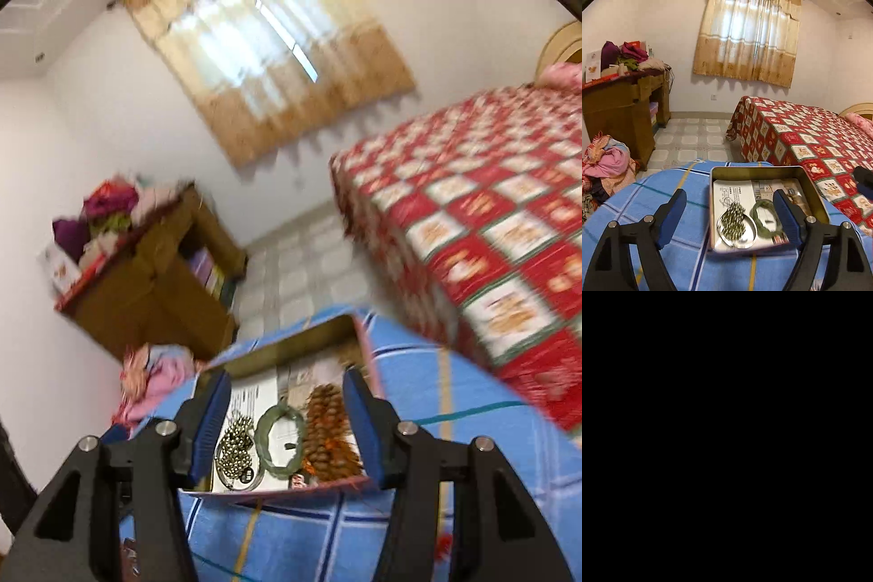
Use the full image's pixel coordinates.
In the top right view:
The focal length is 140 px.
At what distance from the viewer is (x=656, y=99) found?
145.4 cm

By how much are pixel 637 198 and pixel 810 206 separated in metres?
0.341

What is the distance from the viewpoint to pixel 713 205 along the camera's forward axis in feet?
0.735

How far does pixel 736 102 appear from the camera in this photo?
2.085 m

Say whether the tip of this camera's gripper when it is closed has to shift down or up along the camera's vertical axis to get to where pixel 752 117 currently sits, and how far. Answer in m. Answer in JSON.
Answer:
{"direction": "up", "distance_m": 0.239}

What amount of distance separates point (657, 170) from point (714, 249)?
1119 millimetres

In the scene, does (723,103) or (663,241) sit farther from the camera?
(723,103)

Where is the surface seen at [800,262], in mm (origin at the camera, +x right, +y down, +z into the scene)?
(32, 51, 38)

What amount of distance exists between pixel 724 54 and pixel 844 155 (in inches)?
71.28

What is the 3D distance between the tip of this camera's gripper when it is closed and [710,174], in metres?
0.107

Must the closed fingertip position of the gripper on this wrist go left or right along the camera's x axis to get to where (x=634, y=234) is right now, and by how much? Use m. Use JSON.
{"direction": "left", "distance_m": 0.054}

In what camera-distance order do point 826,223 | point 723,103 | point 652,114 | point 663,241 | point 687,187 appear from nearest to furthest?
point 663,241 < point 826,223 < point 687,187 < point 652,114 < point 723,103

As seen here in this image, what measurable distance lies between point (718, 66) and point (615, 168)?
1.698 metres

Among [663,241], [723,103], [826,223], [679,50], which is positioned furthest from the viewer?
[723,103]

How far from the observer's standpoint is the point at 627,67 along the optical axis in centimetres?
82.9

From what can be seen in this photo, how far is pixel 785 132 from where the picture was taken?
1.939 ft

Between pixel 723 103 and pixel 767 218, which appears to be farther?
pixel 723 103

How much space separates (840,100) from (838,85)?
0.294m

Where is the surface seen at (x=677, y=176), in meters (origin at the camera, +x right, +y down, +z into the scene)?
(-0.106, 0.064, 0.274)

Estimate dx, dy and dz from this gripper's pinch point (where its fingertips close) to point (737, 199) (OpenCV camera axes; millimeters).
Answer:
(18, 59, 116)

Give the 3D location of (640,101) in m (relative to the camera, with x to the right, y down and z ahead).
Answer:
(-0.615, -0.326, 0.804)

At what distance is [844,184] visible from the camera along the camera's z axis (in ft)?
1.018

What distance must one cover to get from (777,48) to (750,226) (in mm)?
2230

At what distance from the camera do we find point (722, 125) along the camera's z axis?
6.471ft

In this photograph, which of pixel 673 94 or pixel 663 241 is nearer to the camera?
pixel 663 241

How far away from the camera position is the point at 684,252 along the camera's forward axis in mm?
151

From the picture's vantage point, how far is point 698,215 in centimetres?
21.2
